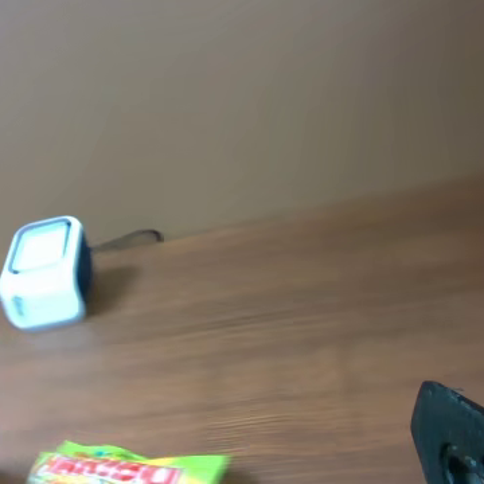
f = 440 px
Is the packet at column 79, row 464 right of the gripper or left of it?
Left.
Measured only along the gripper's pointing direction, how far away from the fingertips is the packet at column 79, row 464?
4.7 in.
